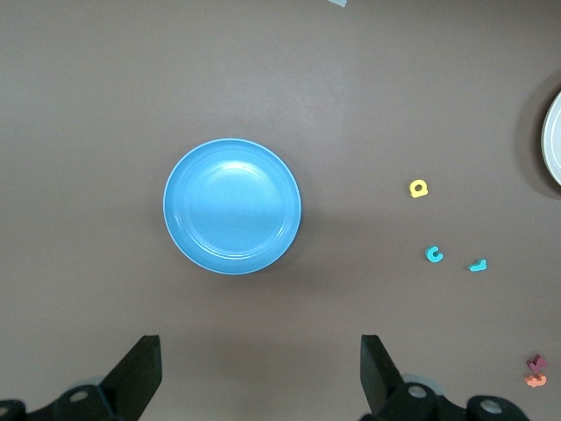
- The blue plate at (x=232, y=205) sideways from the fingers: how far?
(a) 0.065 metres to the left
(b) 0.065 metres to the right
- a
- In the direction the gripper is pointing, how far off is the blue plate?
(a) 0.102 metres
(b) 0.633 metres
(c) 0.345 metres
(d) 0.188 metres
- c
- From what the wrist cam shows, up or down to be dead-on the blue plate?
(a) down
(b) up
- b
